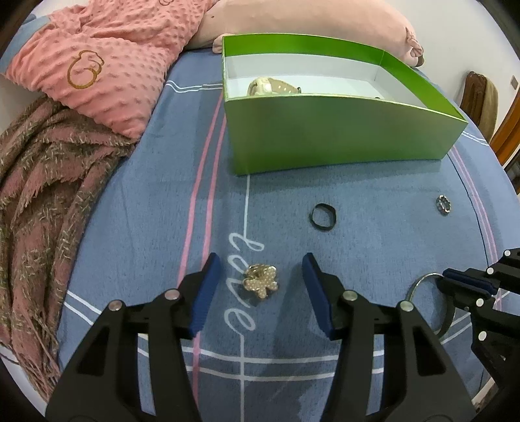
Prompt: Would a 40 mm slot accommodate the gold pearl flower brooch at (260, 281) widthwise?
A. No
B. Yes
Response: B.

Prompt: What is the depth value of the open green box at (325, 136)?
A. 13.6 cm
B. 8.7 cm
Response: A.

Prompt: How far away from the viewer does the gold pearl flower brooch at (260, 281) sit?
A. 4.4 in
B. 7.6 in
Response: A.

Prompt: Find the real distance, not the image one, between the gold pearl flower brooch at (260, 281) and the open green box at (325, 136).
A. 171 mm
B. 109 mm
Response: B.

